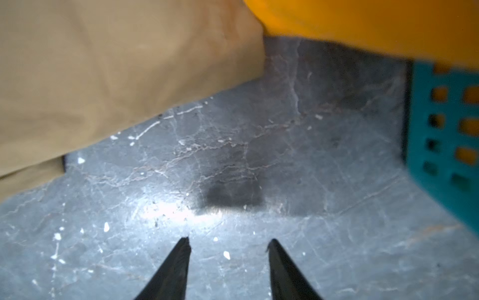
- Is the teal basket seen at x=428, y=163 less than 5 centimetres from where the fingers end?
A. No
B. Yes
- A. No
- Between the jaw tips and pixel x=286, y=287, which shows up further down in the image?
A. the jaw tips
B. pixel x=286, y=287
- B. pixel x=286, y=287
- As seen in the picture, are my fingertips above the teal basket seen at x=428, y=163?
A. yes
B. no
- B. no
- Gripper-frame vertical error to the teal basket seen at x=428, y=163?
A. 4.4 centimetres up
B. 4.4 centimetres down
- A. 4.4 centimetres up
